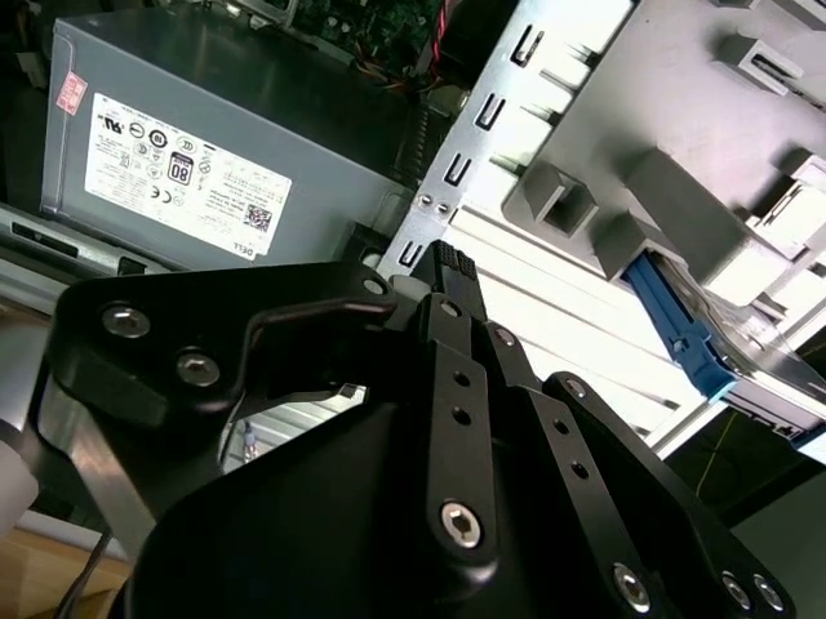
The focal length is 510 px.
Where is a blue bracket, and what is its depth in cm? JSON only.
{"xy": [687, 338], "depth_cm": 26.5}
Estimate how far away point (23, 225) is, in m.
0.21
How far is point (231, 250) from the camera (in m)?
0.22
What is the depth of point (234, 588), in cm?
5.3
